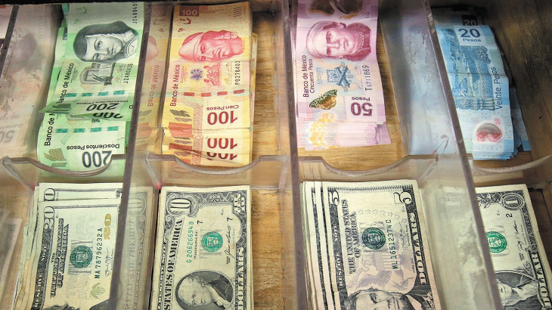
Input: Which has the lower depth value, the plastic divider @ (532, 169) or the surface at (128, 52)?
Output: Of the plastic divider @ (532, 169) and the surface at (128, 52), the camera is closer to the plastic divider @ (532, 169).
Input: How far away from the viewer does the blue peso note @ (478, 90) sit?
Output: The depth of the blue peso note @ (478, 90) is 37.2 cm.
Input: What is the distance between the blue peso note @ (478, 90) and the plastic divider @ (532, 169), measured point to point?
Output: The estimated distance from the plastic divider @ (532, 169) to the blue peso note @ (478, 90) is 7.3 cm.
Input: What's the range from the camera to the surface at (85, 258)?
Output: Looking through the camera, the surface at (85, 258) is about 33.2 cm away.
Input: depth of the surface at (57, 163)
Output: The camera sees the surface at (57, 163) at a depth of 35.6 cm.
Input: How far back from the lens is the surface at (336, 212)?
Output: The distance from the camera to the surface at (336, 212) comes out to 33.9 cm.
